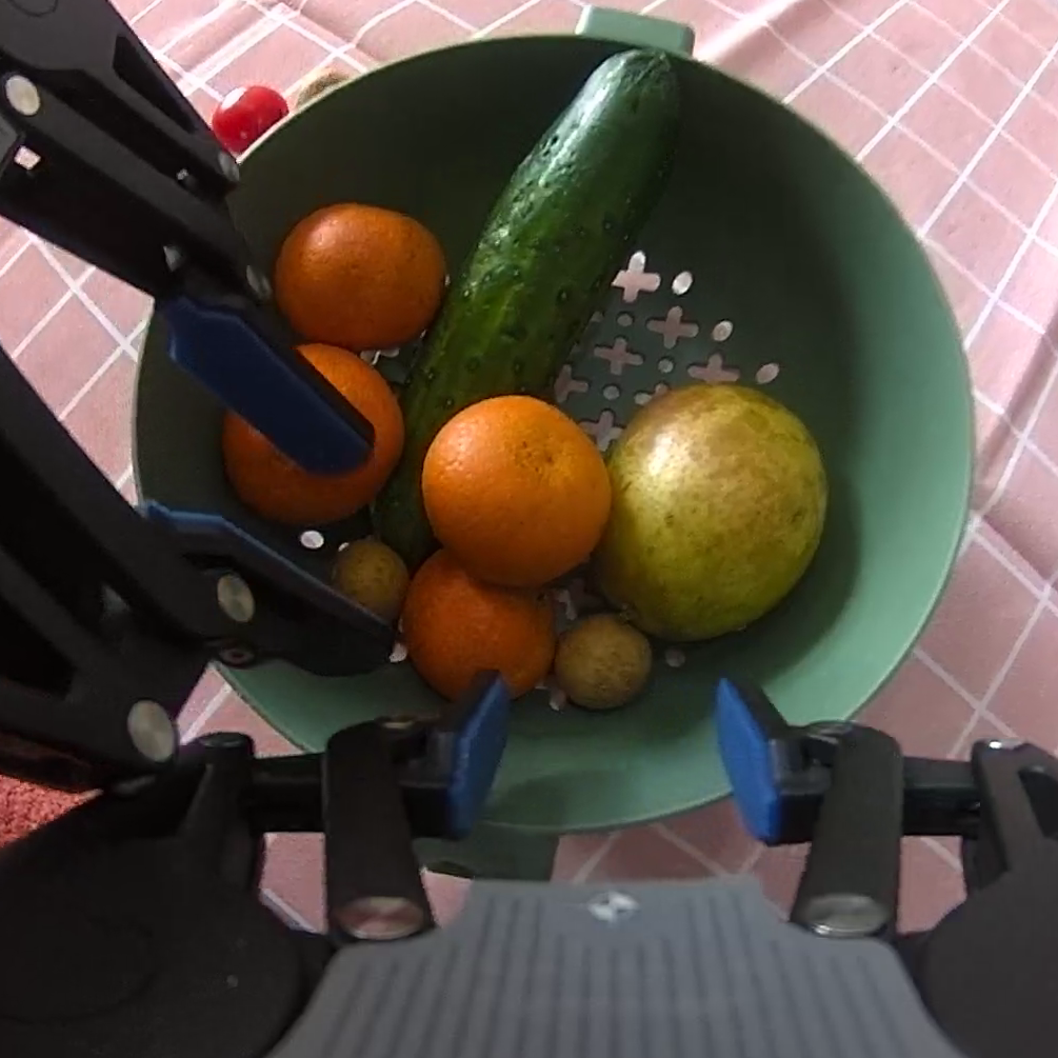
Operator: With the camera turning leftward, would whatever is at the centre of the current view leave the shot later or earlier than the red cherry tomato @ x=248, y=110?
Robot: earlier
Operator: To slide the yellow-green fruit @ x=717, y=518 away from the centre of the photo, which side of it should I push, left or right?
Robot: left
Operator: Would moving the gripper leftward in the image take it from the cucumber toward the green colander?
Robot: no
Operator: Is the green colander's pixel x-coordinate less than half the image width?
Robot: no
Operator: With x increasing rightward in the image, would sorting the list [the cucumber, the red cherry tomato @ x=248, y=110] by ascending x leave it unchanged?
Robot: no
